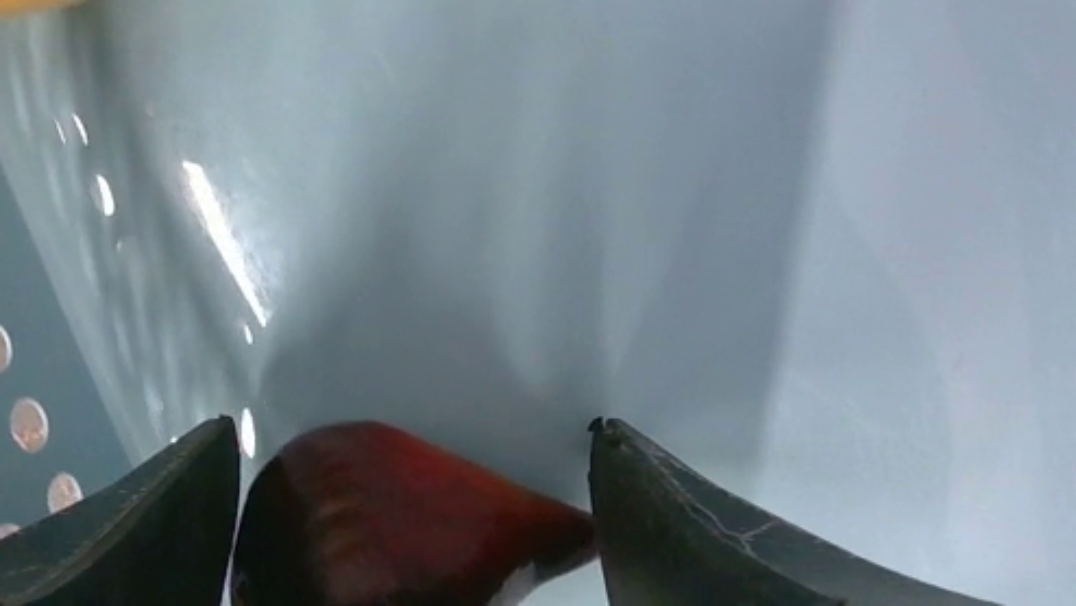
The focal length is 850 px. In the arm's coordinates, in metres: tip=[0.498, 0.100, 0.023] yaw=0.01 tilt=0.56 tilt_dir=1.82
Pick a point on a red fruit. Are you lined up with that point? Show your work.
Red fruit: pixel (386, 550)
Spot straight below the gripper: (411, 430)
Gap right in the picture: about 0.000 m
Gap up in the picture: about -0.008 m
Picture right, in the arm's axes = (cos(yaw), sin(yaw)) = (cos(0.01), sin(0.01)) = (1.000, 0.010)
Picture up, in the arm's axes = (-sin(yaw), cos(yaw)) = (-0.010, 1.000)
Move = gap right * picture right + gap up * picture up = 0.000 * (1.000, 0.010) + (-0.008) * (-0.010, 1.000) = (0.000, -0.008) m
New position = tip + move = (0.498, 0.100) + (0.000, -0.008) = (0.498, 0.092) m
Distance to move = sqrt(0.000^2 + (-0.008)^2) = 0.008 m
Lined up (within 0.02 m)? 0.008 < 0.02, so yes
